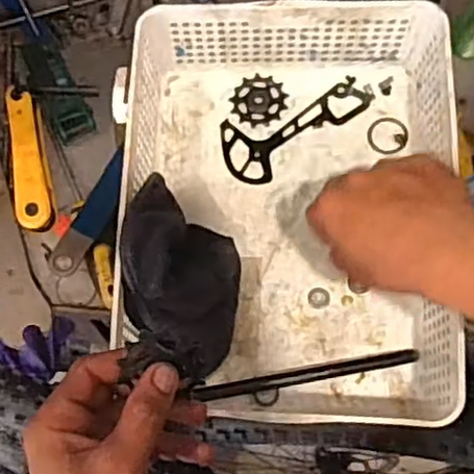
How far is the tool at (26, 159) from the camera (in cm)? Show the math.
Edges: (14, 87), (35, 232)
True size across the line of sight: about 13.2 cm
Size in the image = sqrt((35 - 14)^2 + (232 - 87)^2) = 147 px
Focal length: about 690 px
Distance = focal length * true size / size in the image = 690 * 13.2 / 147 = 62.0 cm
